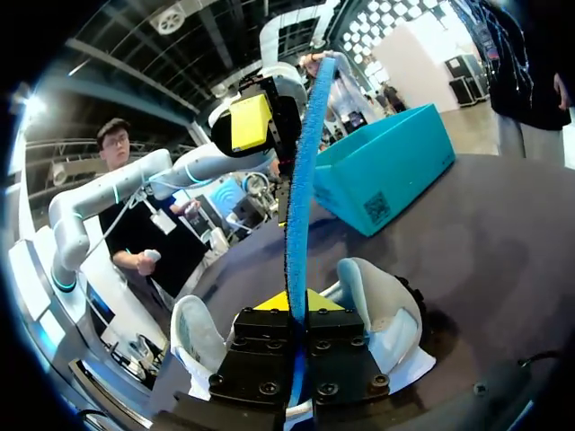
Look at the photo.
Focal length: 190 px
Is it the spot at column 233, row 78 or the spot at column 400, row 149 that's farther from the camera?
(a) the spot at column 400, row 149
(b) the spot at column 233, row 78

b

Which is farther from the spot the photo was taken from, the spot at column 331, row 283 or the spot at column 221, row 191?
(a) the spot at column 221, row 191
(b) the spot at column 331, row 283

a

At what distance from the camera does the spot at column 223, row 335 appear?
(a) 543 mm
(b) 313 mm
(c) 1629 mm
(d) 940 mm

b

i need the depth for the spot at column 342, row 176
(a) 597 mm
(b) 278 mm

b

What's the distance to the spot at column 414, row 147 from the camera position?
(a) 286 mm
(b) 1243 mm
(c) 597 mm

a

